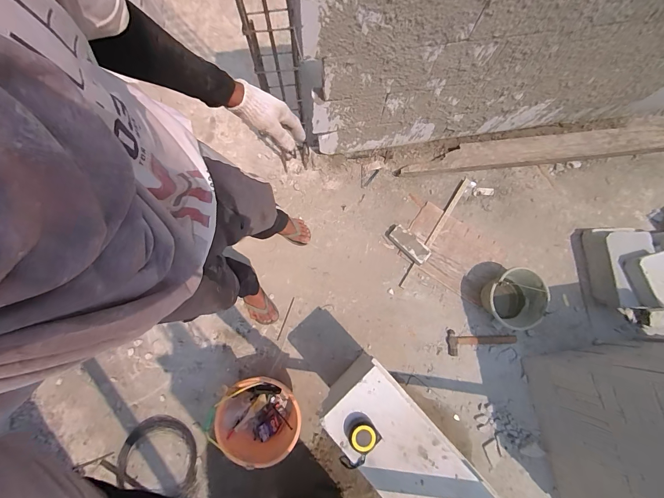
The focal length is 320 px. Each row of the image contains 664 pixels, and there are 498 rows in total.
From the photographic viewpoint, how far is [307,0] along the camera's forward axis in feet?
2.622

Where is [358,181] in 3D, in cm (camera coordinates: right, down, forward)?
(12.5, -32.6, 154.8)

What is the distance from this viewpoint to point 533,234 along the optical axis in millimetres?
1471

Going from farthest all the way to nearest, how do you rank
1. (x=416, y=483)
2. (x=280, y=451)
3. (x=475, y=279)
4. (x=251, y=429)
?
1. (x=475, y=279)
2. (x=251, y=429)
3. (x=280, y=451)
4. (x=416, y=483)

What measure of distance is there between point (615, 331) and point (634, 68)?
3.364 feet

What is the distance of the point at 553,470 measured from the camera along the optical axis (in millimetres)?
1210

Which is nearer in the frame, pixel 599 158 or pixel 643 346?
pixel 643 346

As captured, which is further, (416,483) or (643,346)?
(643,346)

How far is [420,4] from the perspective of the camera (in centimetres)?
84.9

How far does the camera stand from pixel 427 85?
1.169 meters

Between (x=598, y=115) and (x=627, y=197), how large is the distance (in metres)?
0.406

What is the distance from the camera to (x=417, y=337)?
4.546 ft

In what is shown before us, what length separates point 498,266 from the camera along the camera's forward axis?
1.406 meters

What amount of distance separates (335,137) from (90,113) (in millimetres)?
1283

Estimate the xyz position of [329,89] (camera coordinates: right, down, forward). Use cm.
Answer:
(-1.0, -55.3, 111.8)

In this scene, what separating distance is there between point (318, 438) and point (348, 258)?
74.9 cm

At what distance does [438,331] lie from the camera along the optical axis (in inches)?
54.47

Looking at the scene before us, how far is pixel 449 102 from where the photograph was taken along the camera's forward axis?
1281mm

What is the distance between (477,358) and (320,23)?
4.368 feet

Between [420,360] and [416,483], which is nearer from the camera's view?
[416,483]

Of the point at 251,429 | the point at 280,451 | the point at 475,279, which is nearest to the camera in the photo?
the point at 280,451

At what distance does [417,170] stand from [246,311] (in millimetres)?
996

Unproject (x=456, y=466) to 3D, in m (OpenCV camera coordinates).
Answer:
(0.299, 0.521, 0.771)
